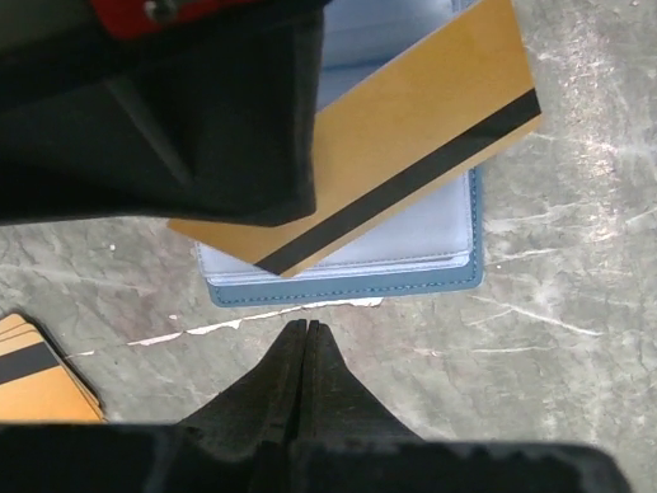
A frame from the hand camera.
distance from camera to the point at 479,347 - 22 centimetres.
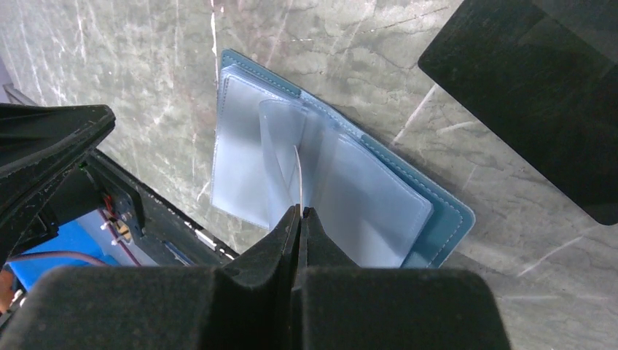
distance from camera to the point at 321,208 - 18 centimetres.
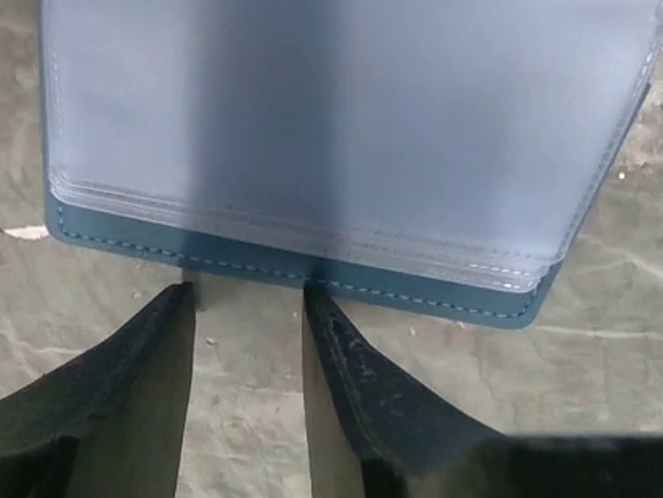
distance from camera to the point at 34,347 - 16 centimetres.
